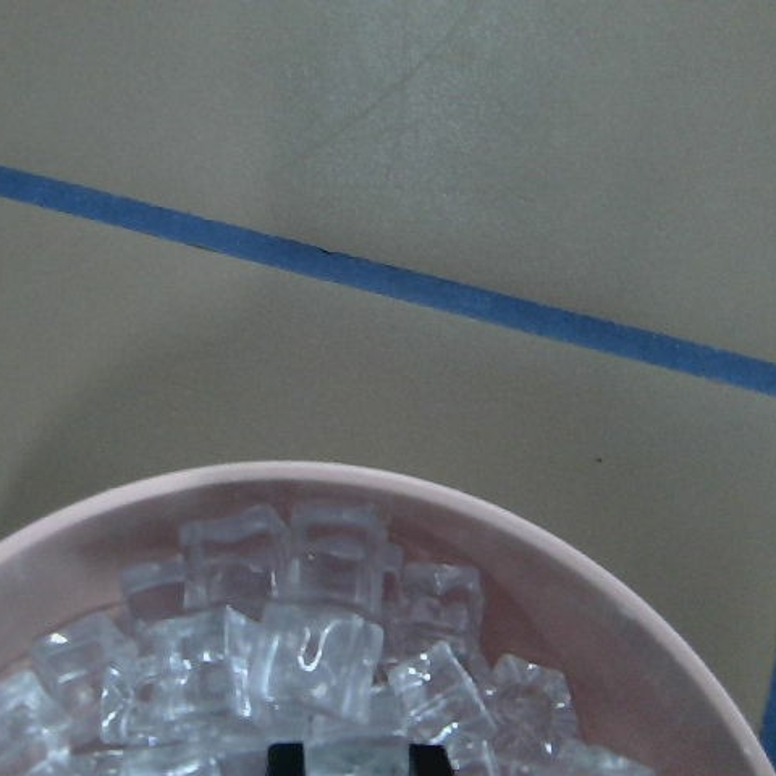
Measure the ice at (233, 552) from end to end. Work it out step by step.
True span ≈ 2.1 cm
Edge pixels: (233, 514), (233, 605)
Span in the image = 605 - 514 = 91 px
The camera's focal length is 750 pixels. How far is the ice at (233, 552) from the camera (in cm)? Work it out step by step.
Depth = focal length * true span / span in the image = 750 * 2.1 / 91 = 17.3 cm
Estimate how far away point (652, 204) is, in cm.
24.3
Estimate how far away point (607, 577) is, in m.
0.139
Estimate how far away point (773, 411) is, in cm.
23.7
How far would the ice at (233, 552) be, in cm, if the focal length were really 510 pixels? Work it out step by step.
Depth = focal length * true span / span in the image = 510 * 2.1 / 91 = 11.8 cm
